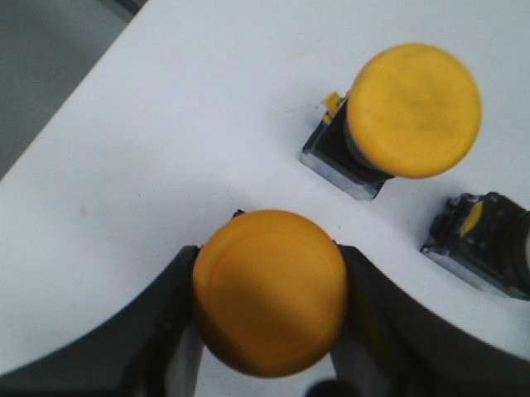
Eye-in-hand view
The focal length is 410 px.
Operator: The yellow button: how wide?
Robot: 3.8 cm
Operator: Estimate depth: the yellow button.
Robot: 9.9 cm
